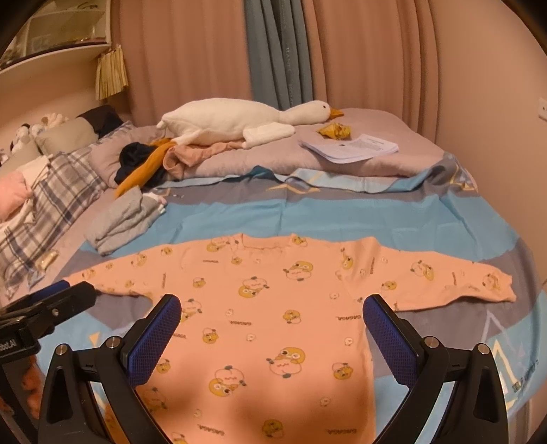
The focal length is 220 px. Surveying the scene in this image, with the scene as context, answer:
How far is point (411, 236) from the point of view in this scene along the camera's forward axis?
384 millimetres

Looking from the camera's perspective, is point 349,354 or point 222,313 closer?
point 349,354

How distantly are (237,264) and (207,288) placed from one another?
0.071m

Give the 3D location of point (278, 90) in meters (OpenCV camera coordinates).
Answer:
(0.033, -0.836, 1.197)

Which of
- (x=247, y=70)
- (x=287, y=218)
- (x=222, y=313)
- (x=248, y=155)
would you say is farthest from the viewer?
(x=247, y=70)

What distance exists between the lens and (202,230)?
48.2cm

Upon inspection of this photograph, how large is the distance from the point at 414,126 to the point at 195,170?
141.2 cm

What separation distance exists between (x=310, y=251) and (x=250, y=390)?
0.255 metres

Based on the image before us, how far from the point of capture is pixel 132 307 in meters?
0.313

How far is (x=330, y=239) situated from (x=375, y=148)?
1.461 feet

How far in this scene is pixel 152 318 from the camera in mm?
80

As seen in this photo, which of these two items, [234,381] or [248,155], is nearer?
[234,381]

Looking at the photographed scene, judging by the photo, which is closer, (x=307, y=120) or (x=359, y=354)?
(x=359, y=354)

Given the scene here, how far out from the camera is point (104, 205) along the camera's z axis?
71.4cm

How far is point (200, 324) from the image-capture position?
28.5 centimetres

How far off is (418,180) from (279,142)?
1.597 ft

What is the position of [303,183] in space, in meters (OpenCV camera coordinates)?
(0.084, -0.108, 0.596)

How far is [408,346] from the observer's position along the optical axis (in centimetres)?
6.2

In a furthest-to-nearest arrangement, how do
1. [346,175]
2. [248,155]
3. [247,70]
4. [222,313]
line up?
[247,70] → [248,155] → [346,175] → [222,313]

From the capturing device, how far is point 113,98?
121.7 centimetres

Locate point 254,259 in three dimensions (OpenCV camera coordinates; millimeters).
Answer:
(-35, 68, 393)

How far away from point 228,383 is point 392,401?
0.203 meters

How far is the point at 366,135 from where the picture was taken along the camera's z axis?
760mm
